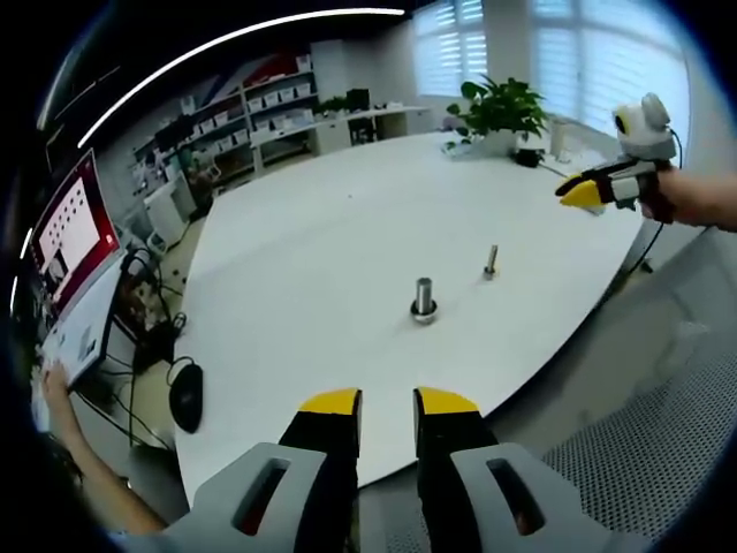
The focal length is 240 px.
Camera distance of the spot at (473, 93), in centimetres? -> 70.1 centimetres
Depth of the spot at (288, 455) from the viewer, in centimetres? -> 5.6 centimetres
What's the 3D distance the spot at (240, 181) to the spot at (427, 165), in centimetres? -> 419.2 centimetres
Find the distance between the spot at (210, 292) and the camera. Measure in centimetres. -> 42.6 centimetres
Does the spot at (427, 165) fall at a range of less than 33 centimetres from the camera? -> No
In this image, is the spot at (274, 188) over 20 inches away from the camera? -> Yes
